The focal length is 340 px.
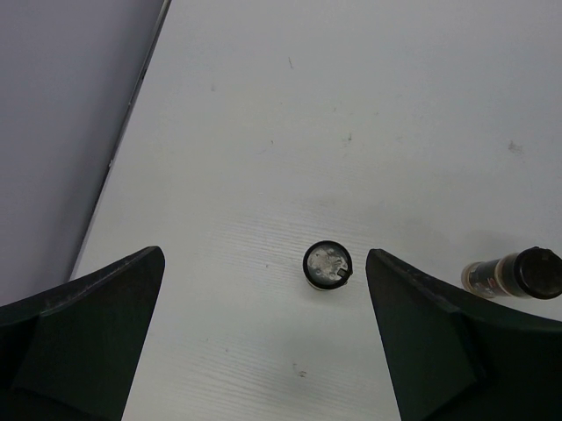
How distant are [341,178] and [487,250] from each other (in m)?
0.179

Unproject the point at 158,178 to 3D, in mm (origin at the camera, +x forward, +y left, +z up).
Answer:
(426, 148, 47)

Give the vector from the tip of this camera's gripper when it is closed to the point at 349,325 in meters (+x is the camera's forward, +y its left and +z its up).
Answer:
(0.216, -0.083, -0.100)

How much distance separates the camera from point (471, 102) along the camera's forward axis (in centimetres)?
41.6

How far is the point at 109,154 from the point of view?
1.565 ft

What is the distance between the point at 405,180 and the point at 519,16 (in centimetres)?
27.6

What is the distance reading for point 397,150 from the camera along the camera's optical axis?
1.342 feet

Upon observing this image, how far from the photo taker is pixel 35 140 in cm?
37.4

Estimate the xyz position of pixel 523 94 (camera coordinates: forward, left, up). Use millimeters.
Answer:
(413, -300, 149)

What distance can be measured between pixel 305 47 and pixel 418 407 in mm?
455

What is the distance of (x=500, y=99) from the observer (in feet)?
1.359

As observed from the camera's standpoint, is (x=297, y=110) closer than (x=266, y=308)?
No

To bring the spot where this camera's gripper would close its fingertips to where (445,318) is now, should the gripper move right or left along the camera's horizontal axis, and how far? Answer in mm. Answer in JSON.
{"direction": "right", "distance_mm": 45}

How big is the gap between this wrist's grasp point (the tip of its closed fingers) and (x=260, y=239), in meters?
0.248

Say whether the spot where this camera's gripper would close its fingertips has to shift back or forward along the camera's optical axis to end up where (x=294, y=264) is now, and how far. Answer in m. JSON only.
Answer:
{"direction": "forward", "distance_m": 0.237}

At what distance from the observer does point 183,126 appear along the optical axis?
1.446 feet

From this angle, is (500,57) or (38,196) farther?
(500,57)

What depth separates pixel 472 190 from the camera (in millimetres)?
390

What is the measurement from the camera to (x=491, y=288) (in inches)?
12.51

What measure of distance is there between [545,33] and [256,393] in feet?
1.828

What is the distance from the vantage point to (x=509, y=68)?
1.389 ft

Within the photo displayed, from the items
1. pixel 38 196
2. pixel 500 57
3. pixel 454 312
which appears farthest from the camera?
pixel 500 57

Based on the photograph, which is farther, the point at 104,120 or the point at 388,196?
the point at 104,120

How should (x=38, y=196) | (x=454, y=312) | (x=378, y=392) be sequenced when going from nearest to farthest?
1. (x=454, y=312)
2. (x=378, y=392)
3. (x=38, y=196)

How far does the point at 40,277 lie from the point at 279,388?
31.8cm

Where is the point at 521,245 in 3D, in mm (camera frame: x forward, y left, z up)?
(371, -267, -32)

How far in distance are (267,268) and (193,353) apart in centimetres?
12.1
